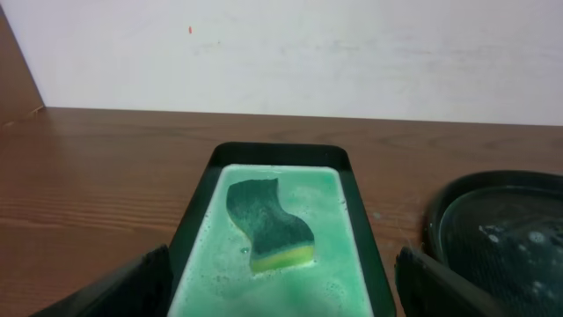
### How far forward along the tool axis does the green sponge sit relative to the gripper's fingertips (cm)? Tell me briefly.
17.5 centimeters along the approach axis.

### How far do the fingertips need to slide left or right to match up with the green sponge (cm)? Tell me briefly.
Maybe 0.6 centimeters to the left.

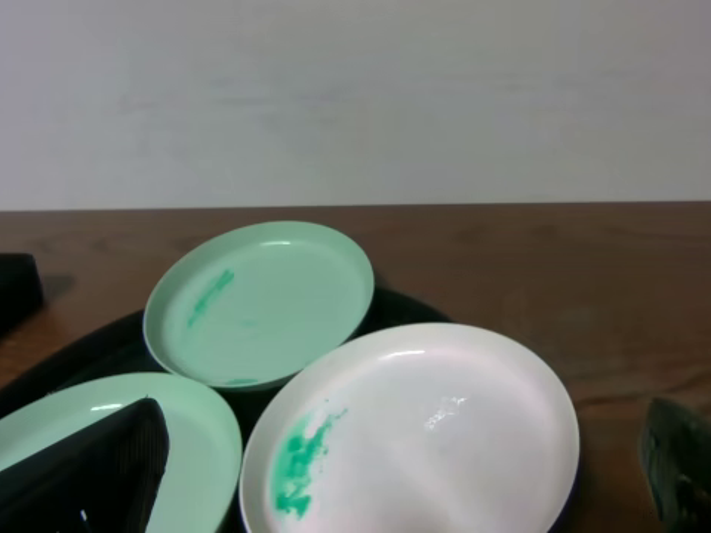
### How far forward along the tool axis does the smeared plate near 259,302 sit relative to the gripper's fingertips (cm)? Tell me briefly.
27.8 centimeters along the approach axis.

### How far do the fingertips need to slide left or right to match up with the smeared plate near 259,302 (cm)? Tell me briefly.
Maybe 11.5 centimeters to the left.

